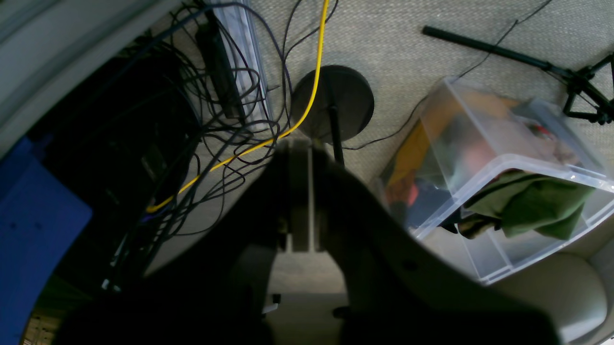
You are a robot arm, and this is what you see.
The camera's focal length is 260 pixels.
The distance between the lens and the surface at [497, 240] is 0.823m.
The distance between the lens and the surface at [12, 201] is 0.104m.
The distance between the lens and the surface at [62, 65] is 0.153m.
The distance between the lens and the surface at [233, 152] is 0.781m.
